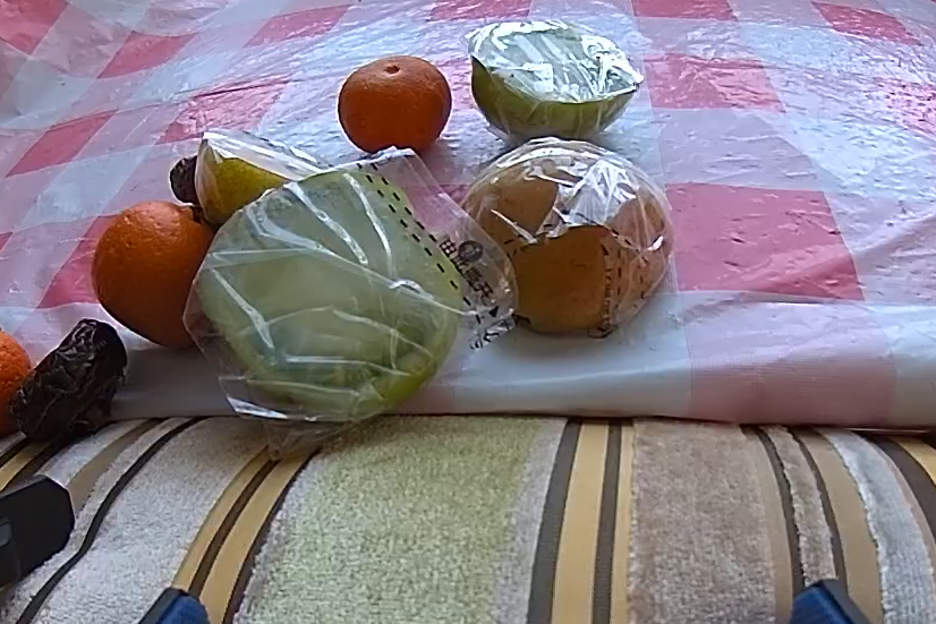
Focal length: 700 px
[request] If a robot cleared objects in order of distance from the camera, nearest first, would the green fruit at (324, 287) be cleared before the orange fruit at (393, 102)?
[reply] yes
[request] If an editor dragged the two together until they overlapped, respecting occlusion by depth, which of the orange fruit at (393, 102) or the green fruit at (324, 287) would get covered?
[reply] the orange fruit
